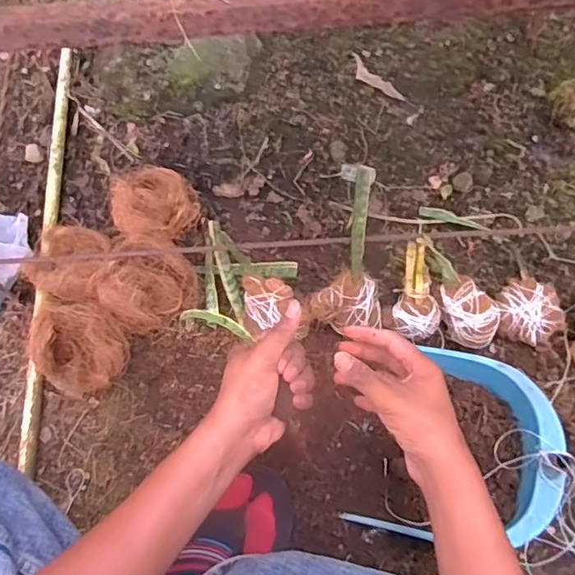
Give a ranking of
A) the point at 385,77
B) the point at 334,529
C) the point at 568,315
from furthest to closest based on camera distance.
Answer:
the point at 385,77, the point at 568,315, the point at 334,529

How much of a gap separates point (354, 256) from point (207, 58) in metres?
0.54

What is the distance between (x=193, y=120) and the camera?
96.9 centimetres

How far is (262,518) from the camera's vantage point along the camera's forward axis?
647 mm

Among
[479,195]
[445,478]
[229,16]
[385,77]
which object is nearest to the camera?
[229,16]

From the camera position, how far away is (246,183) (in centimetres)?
92.2

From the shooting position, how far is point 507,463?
685 millimetres

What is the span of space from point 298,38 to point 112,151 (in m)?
0.42

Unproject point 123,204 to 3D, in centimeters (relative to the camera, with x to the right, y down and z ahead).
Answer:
(-24.7, -12.3, 79.5)

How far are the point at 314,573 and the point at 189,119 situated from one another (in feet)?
2.49

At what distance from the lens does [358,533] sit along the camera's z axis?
0.68m

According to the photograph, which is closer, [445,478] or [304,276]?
[445,478]

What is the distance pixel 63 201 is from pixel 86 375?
1.122 feet

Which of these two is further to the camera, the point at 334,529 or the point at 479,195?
the point at 479,195

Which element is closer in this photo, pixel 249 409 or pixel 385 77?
pixel 249 409

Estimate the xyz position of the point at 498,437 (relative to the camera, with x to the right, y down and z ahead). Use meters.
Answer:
(0.271, 0.195, 0.713)

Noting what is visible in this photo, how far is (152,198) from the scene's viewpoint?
805mm

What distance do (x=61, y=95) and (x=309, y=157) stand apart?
0.47 m

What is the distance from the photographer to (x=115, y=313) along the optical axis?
0.74m

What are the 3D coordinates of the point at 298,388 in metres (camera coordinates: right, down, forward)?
(0.009, 0.092, 0.491)

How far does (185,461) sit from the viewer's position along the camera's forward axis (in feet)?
1.50

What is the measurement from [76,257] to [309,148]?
43.7cm

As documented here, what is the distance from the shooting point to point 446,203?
90.8cm
